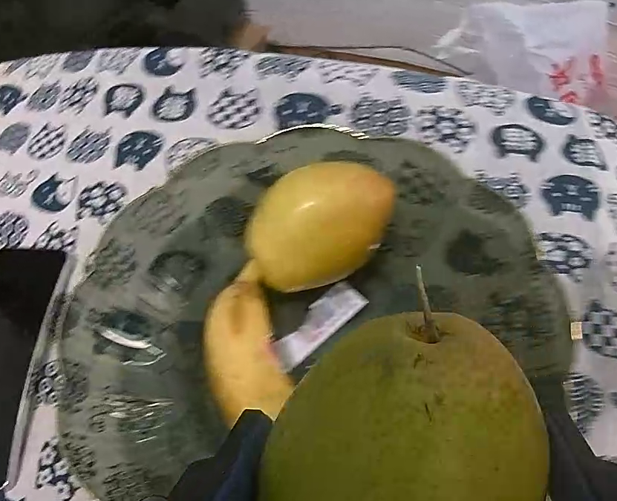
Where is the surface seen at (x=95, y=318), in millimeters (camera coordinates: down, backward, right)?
(35, -238, -123)

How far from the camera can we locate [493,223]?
8.82 inches

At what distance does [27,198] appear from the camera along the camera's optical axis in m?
0.311

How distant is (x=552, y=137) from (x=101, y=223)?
322mm

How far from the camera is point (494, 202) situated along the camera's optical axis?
220 millimetres

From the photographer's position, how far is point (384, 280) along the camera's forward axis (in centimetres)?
25.4

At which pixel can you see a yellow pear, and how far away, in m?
(320, 226), 0.217 m

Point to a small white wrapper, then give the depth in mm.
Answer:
[324, 326], 243 mm

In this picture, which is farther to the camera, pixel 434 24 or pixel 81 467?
pixel 434 24

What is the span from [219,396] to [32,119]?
319mm

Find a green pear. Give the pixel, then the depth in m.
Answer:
(405, 464), 0.069 m

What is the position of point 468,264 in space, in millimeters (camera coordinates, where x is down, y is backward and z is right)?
(7, -250, 91)

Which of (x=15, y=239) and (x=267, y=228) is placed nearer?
(x=267, y=228)

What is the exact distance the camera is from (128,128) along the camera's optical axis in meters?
0.334

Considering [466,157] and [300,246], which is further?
[466,157]

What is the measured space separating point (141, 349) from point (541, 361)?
0.695ft

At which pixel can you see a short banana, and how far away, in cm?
[242,360], 20.5 cm

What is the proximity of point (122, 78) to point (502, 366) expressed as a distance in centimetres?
37.5

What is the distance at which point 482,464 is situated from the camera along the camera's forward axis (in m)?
0.069

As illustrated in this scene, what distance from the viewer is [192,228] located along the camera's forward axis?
0.947 feet

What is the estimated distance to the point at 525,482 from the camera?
0.234 ft
